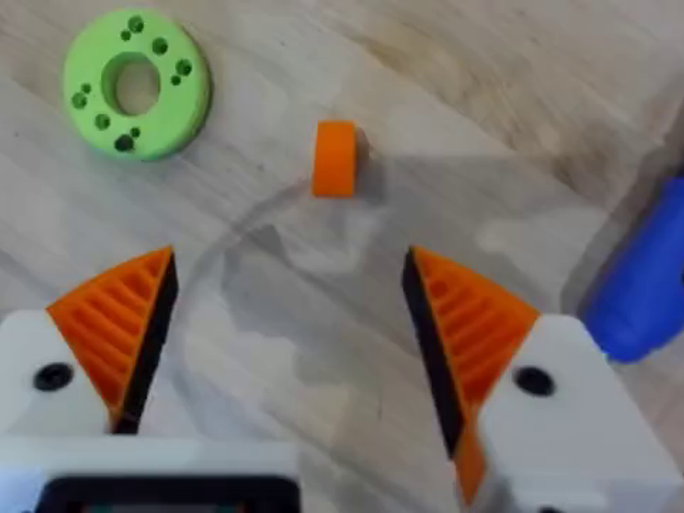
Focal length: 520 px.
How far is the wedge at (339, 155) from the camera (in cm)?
27.7
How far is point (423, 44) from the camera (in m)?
0.32
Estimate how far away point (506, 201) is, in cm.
32.1
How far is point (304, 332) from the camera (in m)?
0.34
